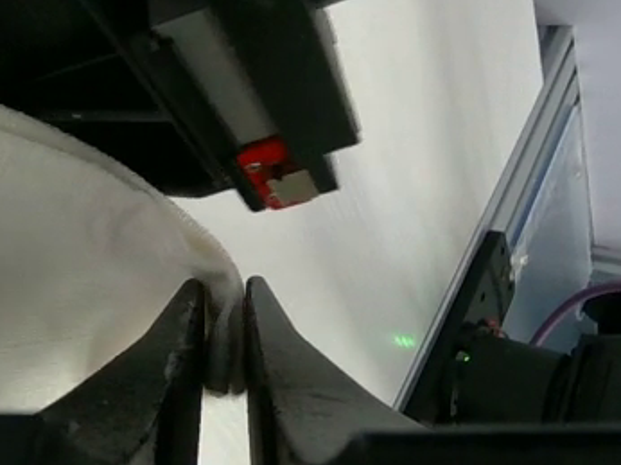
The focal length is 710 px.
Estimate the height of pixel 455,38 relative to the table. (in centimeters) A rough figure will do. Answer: 0 cm.
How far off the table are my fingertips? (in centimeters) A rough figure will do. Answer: 7 cm.
